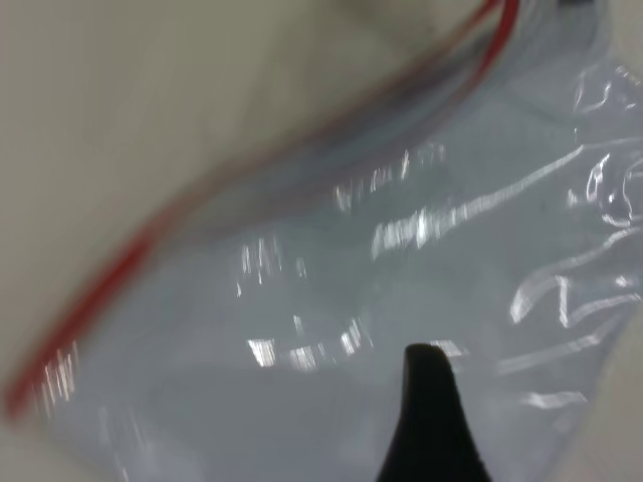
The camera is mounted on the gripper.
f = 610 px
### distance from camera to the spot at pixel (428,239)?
About 12.7 inches.

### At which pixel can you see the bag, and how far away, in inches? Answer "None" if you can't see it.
(352,302), 12.3 inches

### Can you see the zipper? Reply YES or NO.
YES.

